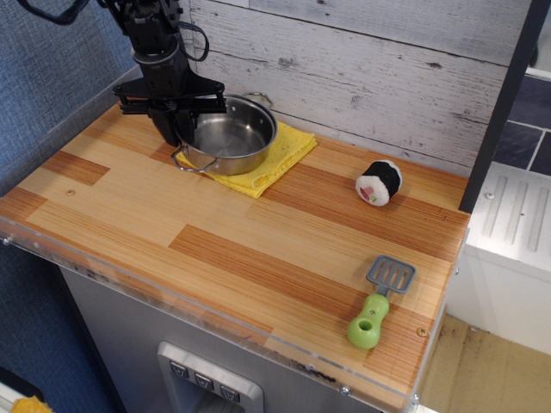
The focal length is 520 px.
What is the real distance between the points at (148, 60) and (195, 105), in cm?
6.9
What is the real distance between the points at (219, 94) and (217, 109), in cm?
1.7
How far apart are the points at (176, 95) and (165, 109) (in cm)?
2.9
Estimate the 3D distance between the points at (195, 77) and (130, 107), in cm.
6.9
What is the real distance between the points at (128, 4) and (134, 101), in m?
0.10
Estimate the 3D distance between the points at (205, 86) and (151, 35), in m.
0.07
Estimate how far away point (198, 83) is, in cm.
47.8
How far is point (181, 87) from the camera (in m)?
0.47
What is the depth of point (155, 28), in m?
0.41
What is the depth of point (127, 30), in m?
0.42
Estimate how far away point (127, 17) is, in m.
0.41
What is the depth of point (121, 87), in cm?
48.3
